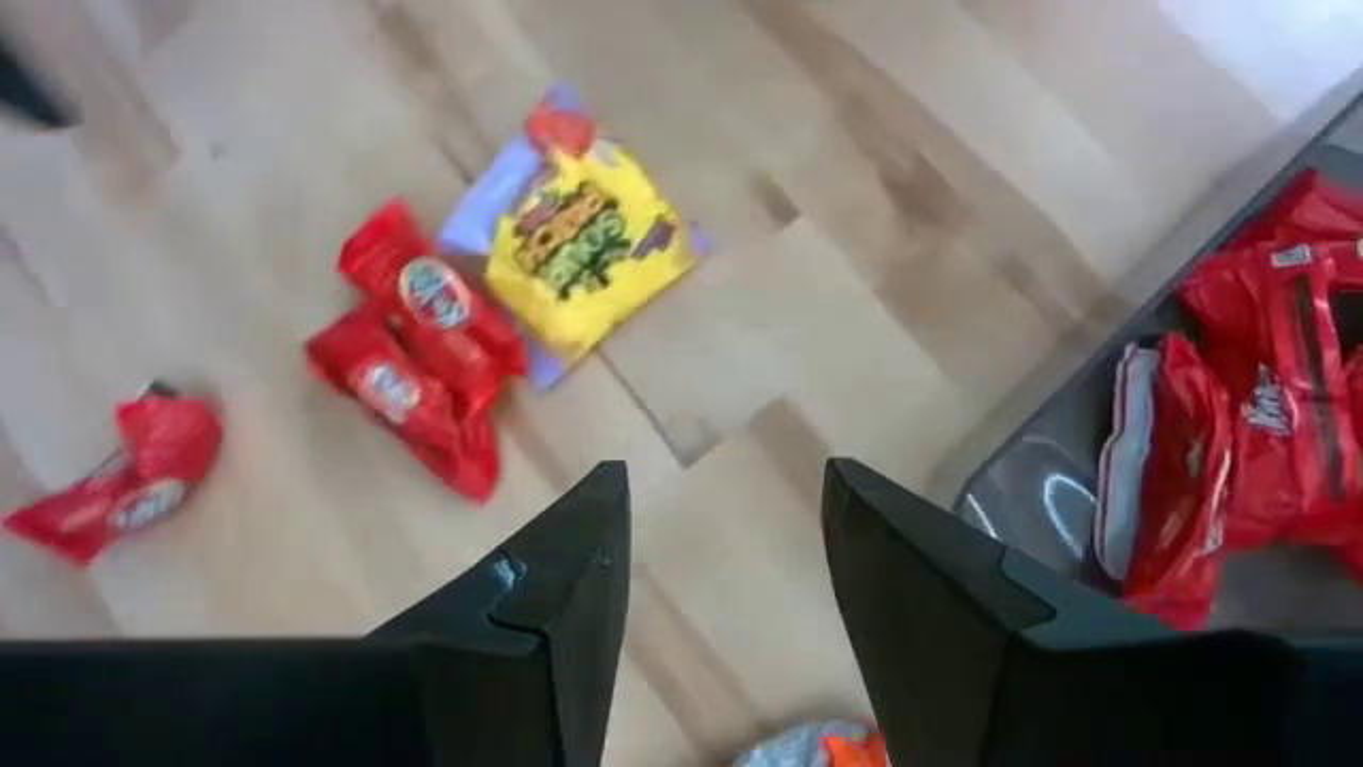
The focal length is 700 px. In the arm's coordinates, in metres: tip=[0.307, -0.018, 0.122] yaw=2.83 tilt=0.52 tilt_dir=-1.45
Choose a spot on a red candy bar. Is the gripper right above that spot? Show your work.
Red candy bar: pixel (356, 354)
Where the gripper would land: (801, 477)
Error right in the image ~ -0.151 m
Error up in the image ~ 0.043 m
Image right, in the arm's axes = (cos(yaw), sin(yaw)) = (cos(2.83), sin(2.83)) = (-0.952, 0.307)
Image up, in the arm's axes = (-sin(yaw), cos(yaw)) = (-0.307, -0.952)
Move = error right * image right + error up * image up = -0.151 * (-0.952, 0.307) + 0.043 * (-0.307, -0.952) = (0.131, -0.087) m
New position = tip + move = (0.307, -0.018) + (0.131, -0.087) = (0.438, -0.105) m
Length of the move = sqrt(0.131**2 + (-0.087)**2) = 0.157 m
Lined up (within 0.02 m)? 0.157 >= 0.02, so no
